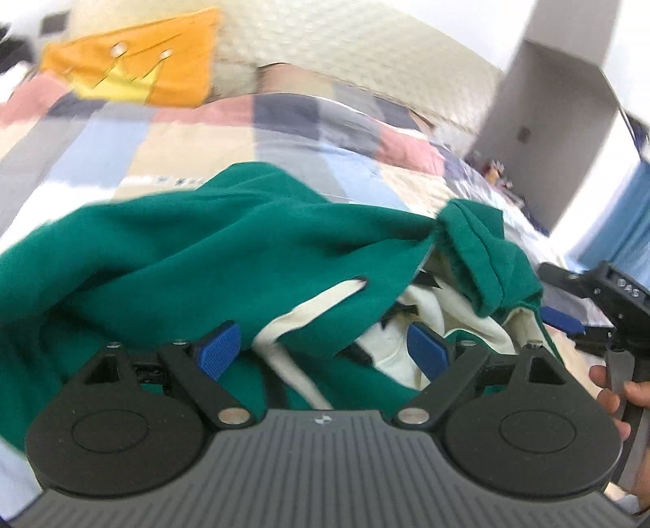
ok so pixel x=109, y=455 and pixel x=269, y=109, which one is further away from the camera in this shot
Pixel x=269, y=109
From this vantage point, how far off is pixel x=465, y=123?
~1.247 meters
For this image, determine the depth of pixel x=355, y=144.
~0.790 meters
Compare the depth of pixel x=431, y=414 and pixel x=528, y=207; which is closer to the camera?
Pixel x=431, y=414
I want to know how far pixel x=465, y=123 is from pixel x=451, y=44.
~0.394 meters
